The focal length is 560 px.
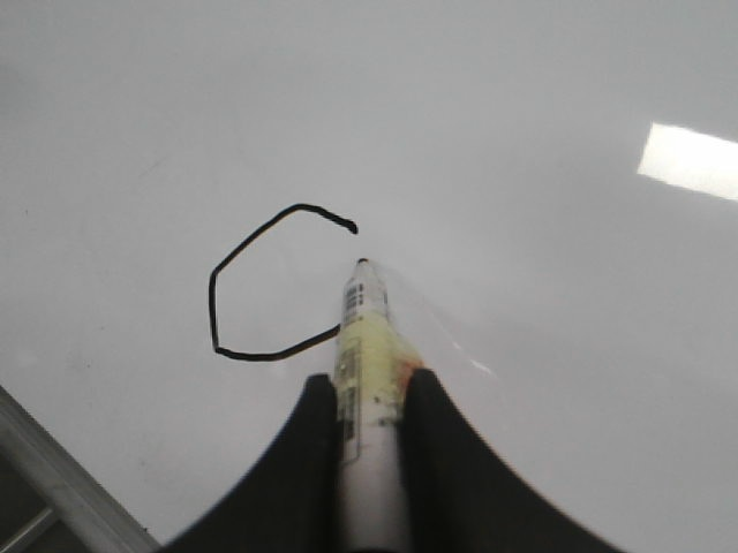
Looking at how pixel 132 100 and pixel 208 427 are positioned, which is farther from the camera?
pixel 132 100

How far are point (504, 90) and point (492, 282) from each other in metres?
0.07

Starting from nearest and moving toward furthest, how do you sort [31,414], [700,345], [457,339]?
[700,345] < [457,339] < [31,414]

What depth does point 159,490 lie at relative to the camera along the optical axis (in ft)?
0.74

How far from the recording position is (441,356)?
197 millimetres

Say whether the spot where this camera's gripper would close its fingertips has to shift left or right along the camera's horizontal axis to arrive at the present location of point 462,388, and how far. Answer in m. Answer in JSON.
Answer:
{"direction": "right", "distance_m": 0.030}

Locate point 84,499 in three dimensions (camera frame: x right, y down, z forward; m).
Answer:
(-0.119, 0.096, 0.234)

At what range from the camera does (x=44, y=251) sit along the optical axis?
27.6cm

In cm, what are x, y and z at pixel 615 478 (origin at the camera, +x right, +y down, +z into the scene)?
(7.2, 6.4, 17.0)

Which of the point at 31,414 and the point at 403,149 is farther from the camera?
the point at 31,414

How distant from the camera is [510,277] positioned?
0.19 m

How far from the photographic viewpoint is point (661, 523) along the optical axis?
16.3cm

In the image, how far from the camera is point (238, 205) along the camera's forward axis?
0.24m

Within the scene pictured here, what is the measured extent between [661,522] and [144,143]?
0.25 metres

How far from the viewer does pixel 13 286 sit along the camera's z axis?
27.9cm

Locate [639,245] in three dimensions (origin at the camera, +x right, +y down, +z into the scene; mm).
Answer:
(84, -6, 179)

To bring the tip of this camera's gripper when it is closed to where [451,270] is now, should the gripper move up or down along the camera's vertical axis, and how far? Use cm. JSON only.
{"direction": "up", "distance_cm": 3.0}

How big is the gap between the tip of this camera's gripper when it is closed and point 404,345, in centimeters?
8.1

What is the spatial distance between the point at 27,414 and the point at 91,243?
82 millimetres

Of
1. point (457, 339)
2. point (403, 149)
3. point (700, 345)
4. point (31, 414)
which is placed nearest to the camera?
point (700, 345)

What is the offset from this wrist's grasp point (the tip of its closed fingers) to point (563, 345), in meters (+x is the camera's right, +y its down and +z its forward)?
(0.060, -0.006, 0.065)

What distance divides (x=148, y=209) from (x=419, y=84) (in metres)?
0.13

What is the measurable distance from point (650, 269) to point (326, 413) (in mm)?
126

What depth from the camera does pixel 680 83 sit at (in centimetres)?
18.3

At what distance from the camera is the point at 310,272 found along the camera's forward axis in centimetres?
22.2

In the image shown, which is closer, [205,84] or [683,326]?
[683,326]

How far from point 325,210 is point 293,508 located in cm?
16.3
